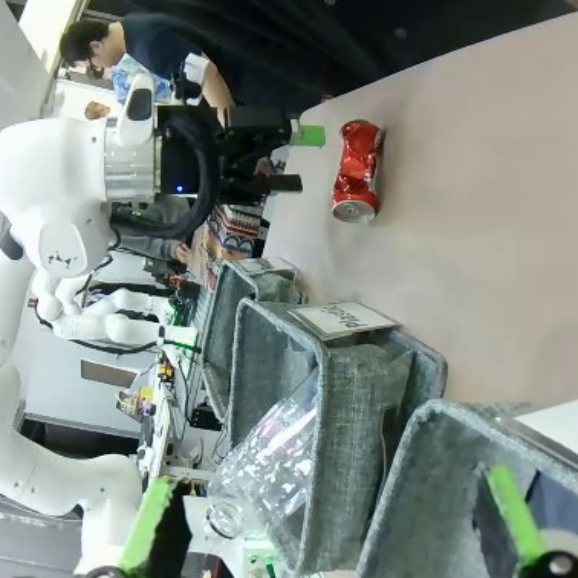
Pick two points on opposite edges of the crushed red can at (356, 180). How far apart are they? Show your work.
Actual size ≈ 12.6 cm
Edges: (354, 220), (360, 119)
Size in the image = √((360 − 354)² + (220 − 119)²) = 101 px
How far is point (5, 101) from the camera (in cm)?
383.1
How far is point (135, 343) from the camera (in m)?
2.360
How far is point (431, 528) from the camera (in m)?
0.359
